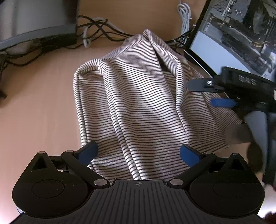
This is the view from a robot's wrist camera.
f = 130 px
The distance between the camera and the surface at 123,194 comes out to 5.2 cm.
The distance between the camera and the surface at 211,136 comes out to 18.5 cm.
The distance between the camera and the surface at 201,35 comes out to 34.2 cm.
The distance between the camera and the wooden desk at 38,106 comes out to 16.6 cm.
